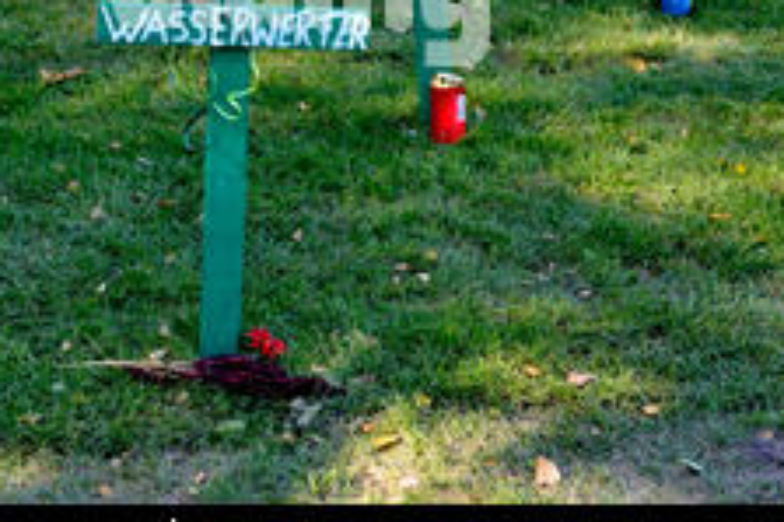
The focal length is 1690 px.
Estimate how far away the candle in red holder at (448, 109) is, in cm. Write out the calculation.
Opposite edges: (448, 73), (448, 145)
True size ≈ 30.1 cm
Size in pixels = 145 - 73 = 72 px
Depth = focal length * true size / size in pixels = 1690 * 30.1 / 72 = 706.5 cm
